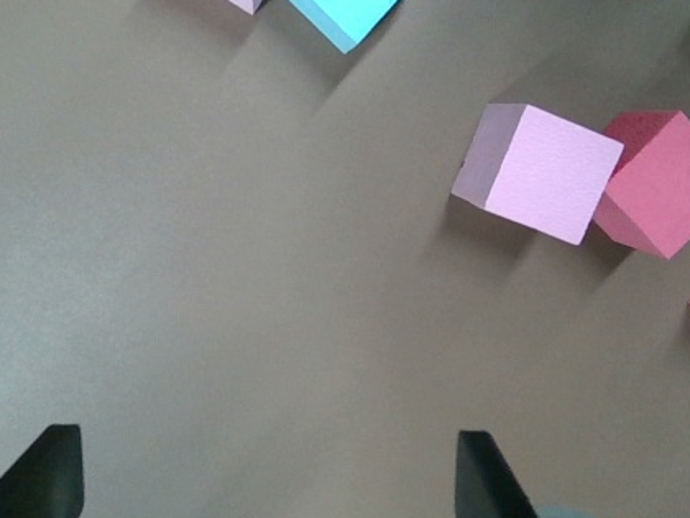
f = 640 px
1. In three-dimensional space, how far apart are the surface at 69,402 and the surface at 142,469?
2.6 inches
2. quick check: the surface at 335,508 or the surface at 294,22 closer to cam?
the surface at 294,22
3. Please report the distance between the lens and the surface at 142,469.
16.7 inches
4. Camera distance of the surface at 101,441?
16.4 inches
